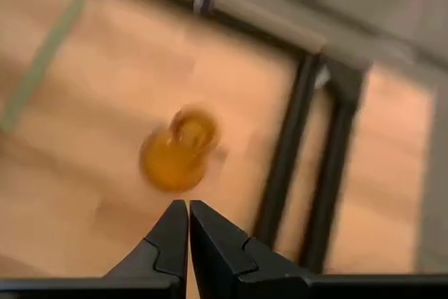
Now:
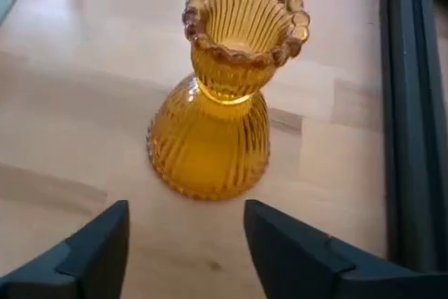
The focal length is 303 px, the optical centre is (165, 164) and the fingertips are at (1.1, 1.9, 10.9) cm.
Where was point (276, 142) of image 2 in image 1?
[210, 165]
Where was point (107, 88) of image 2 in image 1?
[121, 115]
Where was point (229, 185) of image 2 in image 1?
[180, 187]
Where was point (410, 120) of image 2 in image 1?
[281, 164]
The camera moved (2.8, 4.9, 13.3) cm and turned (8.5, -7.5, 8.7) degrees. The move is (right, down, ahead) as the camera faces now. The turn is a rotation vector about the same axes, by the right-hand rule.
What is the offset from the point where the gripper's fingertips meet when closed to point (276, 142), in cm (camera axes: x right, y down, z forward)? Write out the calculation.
Same point in image 1: (210, 165)
Lens distortion: small
Without the rotation = (210, 165) rotated by (-8.5, 7.5, -8.7) degrees = (255, 201)
Disparity in y = 201 - 142 = 59 px
Pixels from centre = 201 - 164 = 37 px
Depth = (focal length * move down - pixels from centre * move ahead) / disparity = (303 * 4.9 - 37 * 13.3) / 59 = (1484.7 - 492.1) / 59 = 992.6 / 59 = 16.8 cm
Right of the camera = (x - centre x) * depth / focal length = (276 - 165) * 16.8 / 303 = 6.2 cm
Down from the camera = (y - centre y) * depth / focal length = (142 - 164) * 16.8 / 303 = -1.2 cm
From the fingertips = (right, down, depth) - fingertips = (6.2, -1.2, 16.8) - (1.1, 1.9, 10.9) = (5.1, -3.1, 5.9) cm
Between the fingers? no
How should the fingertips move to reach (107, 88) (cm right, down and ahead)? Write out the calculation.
Same point in image 1: (121, 115)
Lens distortion: small
Without the rotation = (121, 115) rotated by (-8.5, 7.5, -8.7) degrees = (158, 165)
Disparity in y = 165 - 88 = 77 px
Pixels from centre = 165 - 164 = 1 px
Depth = (focal length * move down - pixels from centre * move ahead) / disparity = (303 * 4.9 - 1 * 13.3) / 77 = (1484.7 - 13.3) / 77 = 1471.4 / 77 = 19.1 cm
Right of the camera = (x - centre x) * depth / focal length = (107 - 165) * 19.1 / 303 = -3.7 cm
Down from the camera = (y - centre y) * depth / focal length = (88 - 164) * 19.1 / 303 = -4.8 cm
From the fingertips = (right, down, depth) - fingertips = (-3.7, -4.8, 19.1) - (1.1, 1.9, 10.9) = (-4.8, -6.7, 8.2) cm
Between the fingers? no
